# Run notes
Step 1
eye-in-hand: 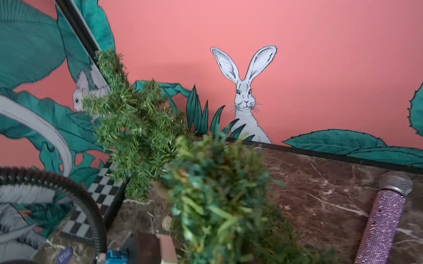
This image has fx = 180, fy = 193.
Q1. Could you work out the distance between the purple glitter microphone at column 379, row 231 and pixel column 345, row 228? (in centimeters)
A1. 5.5 centimetres

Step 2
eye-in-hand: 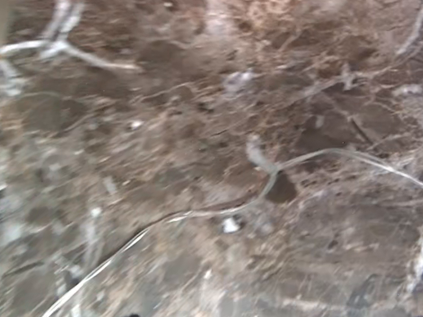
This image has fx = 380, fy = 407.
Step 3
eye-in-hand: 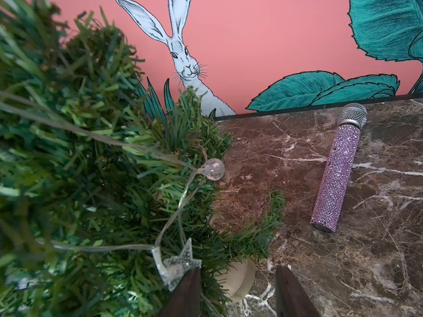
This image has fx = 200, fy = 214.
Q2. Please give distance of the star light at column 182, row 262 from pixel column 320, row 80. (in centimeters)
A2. 46.4 centimetres

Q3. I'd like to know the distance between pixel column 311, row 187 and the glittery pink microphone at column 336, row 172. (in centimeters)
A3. 5.5 centimetres

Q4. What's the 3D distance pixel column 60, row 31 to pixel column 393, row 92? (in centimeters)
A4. 55.7 centimetres

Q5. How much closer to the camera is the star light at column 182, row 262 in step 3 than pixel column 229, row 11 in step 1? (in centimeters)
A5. 32.0 centimetres

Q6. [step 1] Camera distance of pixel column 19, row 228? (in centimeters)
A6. 49.4 centimetres

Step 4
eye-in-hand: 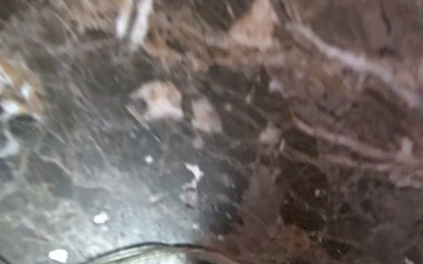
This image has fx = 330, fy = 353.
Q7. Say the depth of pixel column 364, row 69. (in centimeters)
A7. 9.1 centimetres

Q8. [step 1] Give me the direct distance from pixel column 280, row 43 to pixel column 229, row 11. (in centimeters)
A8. 13.4 centimetres

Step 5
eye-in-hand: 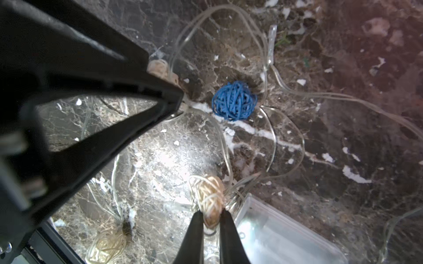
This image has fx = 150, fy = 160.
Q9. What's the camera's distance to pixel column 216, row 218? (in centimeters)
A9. 8.4 centimetres

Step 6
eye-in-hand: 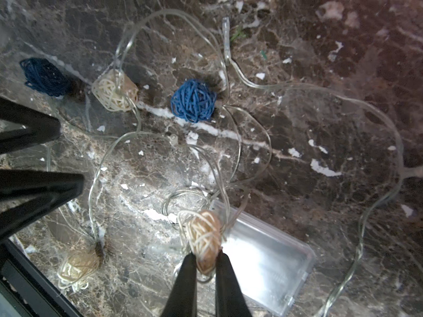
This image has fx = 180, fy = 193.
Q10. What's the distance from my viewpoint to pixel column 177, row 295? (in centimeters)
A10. 6.4 centimetres

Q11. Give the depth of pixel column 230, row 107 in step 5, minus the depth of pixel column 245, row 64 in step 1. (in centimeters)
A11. -40.0 centimetres

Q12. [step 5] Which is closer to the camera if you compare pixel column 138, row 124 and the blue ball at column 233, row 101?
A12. pixel column 138, row 124

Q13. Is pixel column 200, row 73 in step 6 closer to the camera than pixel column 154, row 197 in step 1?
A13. yep

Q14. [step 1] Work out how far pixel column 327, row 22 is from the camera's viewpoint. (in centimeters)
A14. 39.2 centimetres

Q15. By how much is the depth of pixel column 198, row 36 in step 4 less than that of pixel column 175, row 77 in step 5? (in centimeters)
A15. 2.9 centimetres

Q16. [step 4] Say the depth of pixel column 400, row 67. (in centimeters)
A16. 8.9 centimetres

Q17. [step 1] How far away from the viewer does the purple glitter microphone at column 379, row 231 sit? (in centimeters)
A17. 36.7 centimetres

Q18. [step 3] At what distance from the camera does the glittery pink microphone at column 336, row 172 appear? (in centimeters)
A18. 29.9 centimetres

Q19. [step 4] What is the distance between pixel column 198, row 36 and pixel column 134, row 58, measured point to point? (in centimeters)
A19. 2.0 centimetres

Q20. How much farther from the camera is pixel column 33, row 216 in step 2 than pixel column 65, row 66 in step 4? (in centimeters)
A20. 10.2 centimetres

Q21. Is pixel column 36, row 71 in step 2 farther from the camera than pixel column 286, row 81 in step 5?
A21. yep

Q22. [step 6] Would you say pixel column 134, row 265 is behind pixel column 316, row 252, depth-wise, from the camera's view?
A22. yep

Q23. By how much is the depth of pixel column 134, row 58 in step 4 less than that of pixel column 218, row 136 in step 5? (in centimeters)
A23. 2.7 centimetres

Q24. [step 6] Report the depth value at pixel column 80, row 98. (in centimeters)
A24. 16.3 centimetres

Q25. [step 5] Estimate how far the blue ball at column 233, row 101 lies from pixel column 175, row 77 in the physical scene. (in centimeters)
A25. 5.7 centimetres

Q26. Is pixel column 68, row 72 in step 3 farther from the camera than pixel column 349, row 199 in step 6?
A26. nope

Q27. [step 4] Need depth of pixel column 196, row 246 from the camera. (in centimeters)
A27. 10.7 centimetres

